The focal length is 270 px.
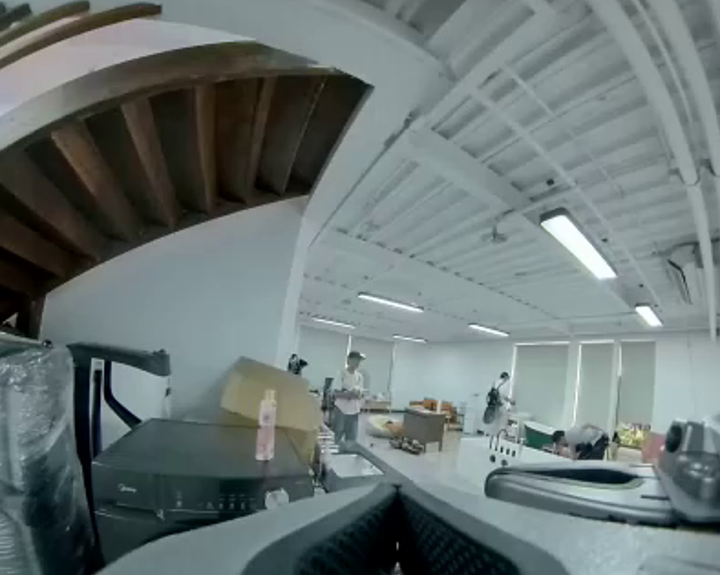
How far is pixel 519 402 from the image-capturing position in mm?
4762

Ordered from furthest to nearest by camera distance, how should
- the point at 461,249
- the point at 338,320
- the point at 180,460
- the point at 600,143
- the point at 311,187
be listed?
the point at 338,320 > the point at 461,249 > the point at 311,187 > the point at 600,143 > the point at 180,460

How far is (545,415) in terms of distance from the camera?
14.021 ft

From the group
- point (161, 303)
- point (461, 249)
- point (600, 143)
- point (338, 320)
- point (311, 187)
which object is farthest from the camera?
point (338, 320)

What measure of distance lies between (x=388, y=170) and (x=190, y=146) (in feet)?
4.289

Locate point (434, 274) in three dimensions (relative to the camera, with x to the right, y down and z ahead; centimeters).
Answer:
(98.2, -19.0, 365.3)

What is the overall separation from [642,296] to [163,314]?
514.1cm

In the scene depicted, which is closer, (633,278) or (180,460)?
(180,460)

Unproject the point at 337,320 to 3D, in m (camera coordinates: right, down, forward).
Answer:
(-0.480, 0.671, 5.730)

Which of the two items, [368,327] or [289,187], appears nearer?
[289,187]

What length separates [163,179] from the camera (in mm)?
1386

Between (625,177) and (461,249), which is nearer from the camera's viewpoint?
(625,177)

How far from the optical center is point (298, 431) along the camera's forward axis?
132.1 cm

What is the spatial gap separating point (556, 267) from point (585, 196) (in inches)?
64.69

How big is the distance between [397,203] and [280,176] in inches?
39.50

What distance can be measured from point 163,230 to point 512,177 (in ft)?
7.954

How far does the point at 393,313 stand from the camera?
5.383 m

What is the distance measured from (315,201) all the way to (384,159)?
0.735 meters

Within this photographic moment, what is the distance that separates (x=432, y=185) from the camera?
210.1 centimetres

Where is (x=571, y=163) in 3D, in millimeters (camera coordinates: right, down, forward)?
(1290, -862, 1452)

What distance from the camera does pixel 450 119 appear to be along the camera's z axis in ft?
4.893

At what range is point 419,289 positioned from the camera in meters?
4.357

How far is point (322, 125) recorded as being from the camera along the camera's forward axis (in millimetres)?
1638
